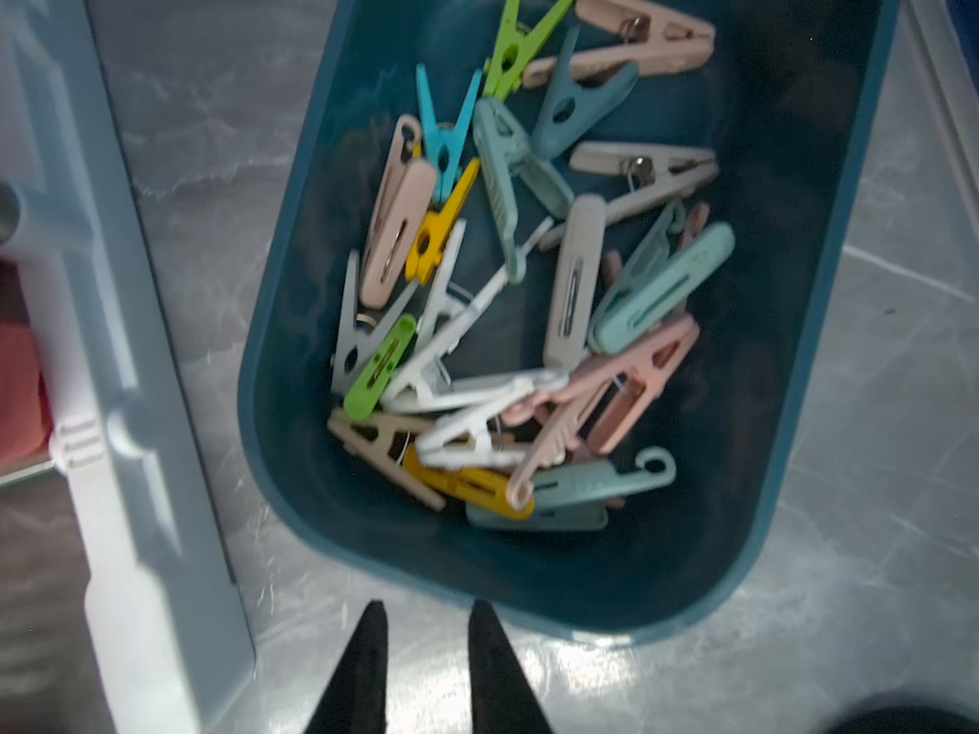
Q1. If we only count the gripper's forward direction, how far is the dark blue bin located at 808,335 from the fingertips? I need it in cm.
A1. about 6 centimeters

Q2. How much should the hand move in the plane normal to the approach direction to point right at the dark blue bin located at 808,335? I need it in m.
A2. right: 0.11 meters / up: 0.04 meters

